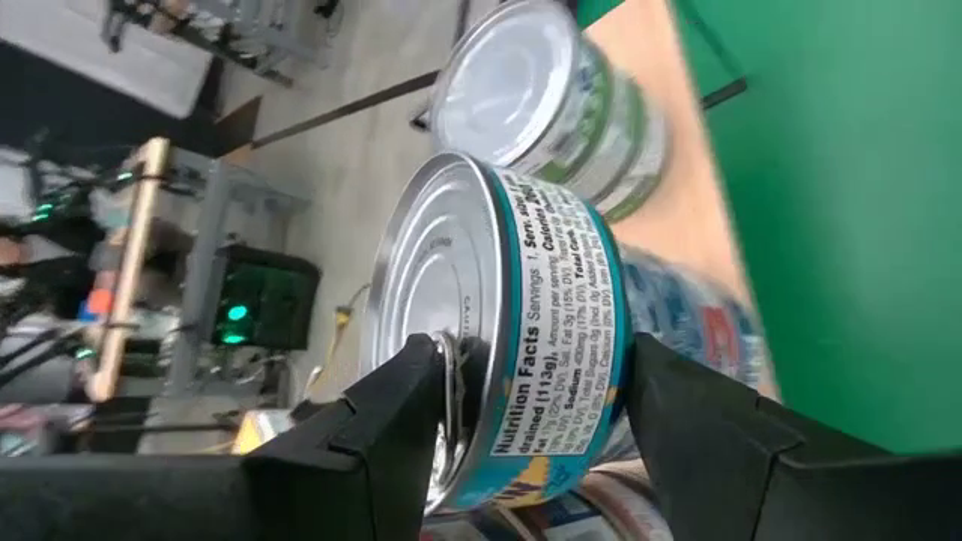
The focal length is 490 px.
**Question:** The lid near x=502, y=81: how far in front of the fingers, along the direction the hand points in cm? Leave out the unit.
**Answer:** 14.2

**Question:** How far do the fingertips need to slide left or right to match up with the can near x=499, y=263 in cm?
**Answer:** left 0.7

**Question:** The gripper should point straight at the lid near x=502, y=81. How far must it move in each in-plane direction in cm?
**Answer:** left 0.3, then up 6.3

